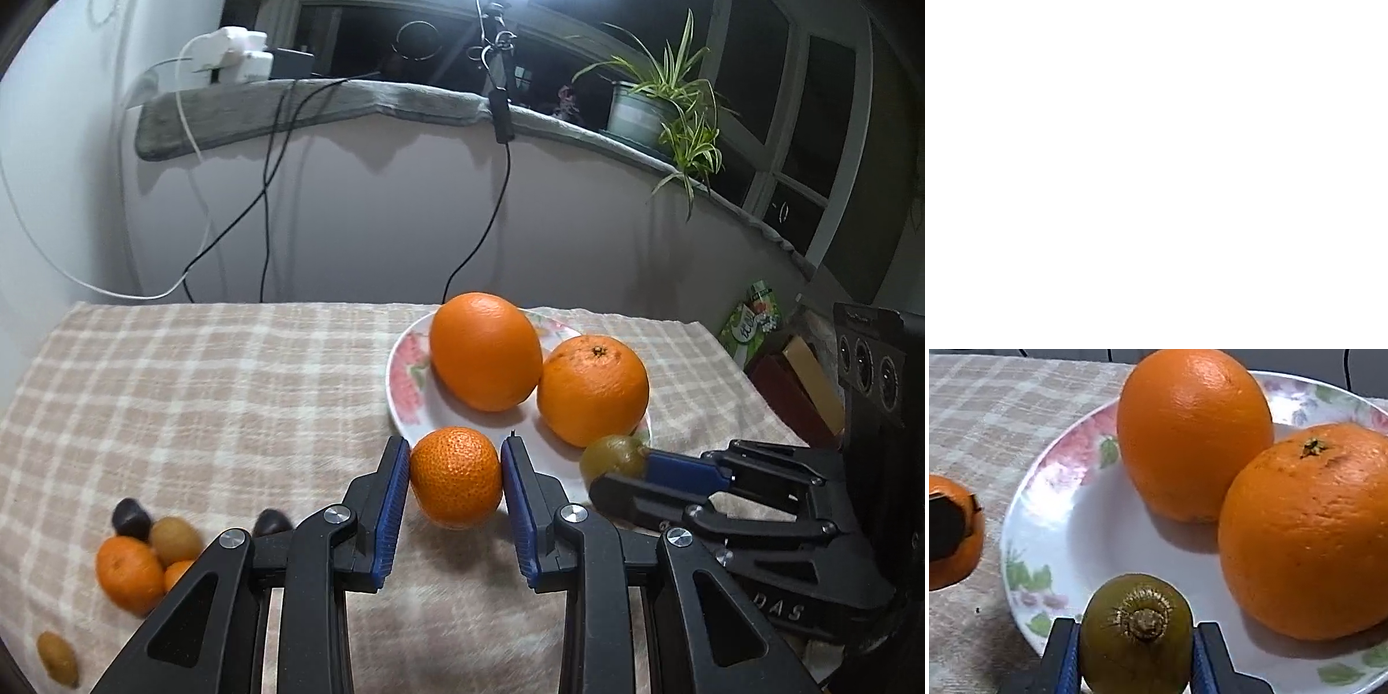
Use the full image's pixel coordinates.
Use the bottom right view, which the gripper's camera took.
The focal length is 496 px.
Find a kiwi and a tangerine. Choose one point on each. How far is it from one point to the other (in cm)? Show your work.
Kiwi: pixel (1137, 642), depth ≈ 10.8 cm
Tangerine: pixel (950, 572), depth ≈ 14.5 cm
Gap across the image ≈ 5.8 cm
Depth gap = 14.5 - 10.8 = 3.7 cm
Total distance = √(gap across the image² + depth gap²) = √(5.8² + 3.7²) = 6.9 cm
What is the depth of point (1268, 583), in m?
0.139
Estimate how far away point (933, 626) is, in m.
0.211
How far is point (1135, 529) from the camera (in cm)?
22.1
